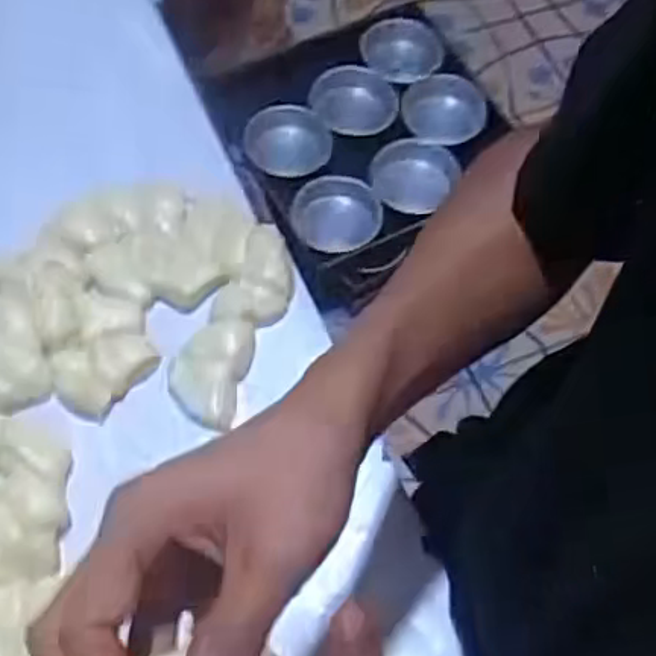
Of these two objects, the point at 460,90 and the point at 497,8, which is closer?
the point at 460,90

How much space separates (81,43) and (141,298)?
25.7 centimetres

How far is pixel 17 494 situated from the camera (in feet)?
1.816

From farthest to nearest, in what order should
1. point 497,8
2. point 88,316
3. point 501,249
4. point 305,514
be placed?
point 497,8 → point 88,316 → point 501,249 → point 305,514

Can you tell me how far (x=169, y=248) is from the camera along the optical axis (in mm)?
637

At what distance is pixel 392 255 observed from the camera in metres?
1.613

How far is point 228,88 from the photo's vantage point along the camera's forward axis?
1.680 metres

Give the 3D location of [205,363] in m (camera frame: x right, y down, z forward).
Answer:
(-0.082, 0.024, 0.598)

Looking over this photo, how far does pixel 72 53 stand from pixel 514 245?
496 millimetres

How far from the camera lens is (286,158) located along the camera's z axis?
5.497 feet

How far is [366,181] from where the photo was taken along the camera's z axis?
1.621 metres

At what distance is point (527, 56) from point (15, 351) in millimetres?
1609

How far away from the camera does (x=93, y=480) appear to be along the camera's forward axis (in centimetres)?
56.8

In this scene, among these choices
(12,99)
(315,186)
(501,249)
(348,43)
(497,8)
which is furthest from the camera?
(497,8)

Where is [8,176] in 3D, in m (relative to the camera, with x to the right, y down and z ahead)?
(-0.293, -0.138, 0.821)

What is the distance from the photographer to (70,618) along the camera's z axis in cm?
27.0

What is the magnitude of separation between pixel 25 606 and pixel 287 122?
131.2 centimetres

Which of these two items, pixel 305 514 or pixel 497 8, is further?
pixel 497 8

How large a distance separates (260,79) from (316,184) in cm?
26.1

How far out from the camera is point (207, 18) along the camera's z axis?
1615 millimetres

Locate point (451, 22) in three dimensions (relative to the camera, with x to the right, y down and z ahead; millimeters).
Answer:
(276, -679, 1980)

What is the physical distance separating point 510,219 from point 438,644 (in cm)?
26.7

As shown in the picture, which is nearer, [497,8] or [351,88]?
[351,88]
